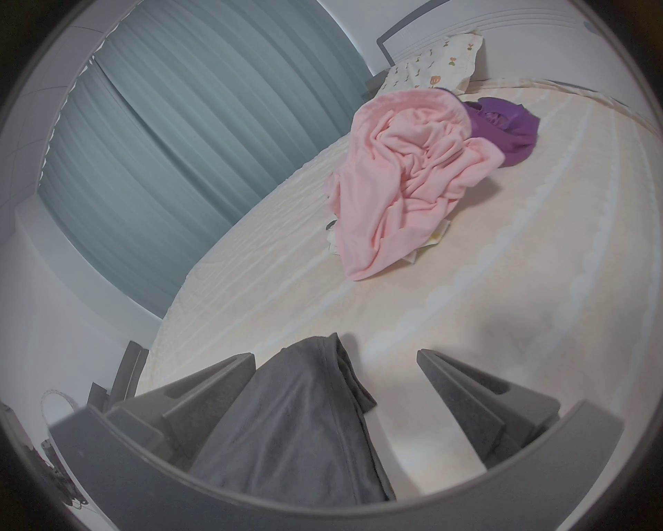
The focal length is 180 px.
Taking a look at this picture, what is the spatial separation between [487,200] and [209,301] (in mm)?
600

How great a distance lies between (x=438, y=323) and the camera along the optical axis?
0.12 m

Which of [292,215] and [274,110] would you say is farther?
[274,110]

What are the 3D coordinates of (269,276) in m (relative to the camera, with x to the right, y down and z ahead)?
(-0.110, 0.019, 0.309)

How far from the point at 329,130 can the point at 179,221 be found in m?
1.45

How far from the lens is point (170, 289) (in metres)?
1.56

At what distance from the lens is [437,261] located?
14.5cm

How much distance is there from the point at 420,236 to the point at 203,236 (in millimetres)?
1728

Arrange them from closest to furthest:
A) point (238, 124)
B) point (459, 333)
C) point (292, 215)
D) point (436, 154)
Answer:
point (459, 333), point (436, 154), point (292, 215), point (238, 124)

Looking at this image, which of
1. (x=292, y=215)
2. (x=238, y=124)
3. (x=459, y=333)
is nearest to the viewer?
(x=459, y=333)

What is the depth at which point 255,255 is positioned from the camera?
16.59 inches

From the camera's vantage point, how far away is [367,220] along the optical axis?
0.16 meters

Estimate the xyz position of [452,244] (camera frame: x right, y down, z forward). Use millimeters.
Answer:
(112, -20, 146)

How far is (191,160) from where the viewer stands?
1.00 metres

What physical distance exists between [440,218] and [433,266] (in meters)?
0.04

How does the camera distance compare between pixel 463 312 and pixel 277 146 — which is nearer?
pixel 463 312

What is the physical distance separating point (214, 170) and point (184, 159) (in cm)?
26.8

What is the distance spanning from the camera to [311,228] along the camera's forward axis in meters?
0.33

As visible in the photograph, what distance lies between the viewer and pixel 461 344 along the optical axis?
0.320 ft

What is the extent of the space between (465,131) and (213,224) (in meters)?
1.67

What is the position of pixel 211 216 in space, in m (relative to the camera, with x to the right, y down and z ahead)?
(-0.992, -0.408, 1.293)

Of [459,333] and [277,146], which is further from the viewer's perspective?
[277,146]

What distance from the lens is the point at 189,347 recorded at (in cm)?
34.1
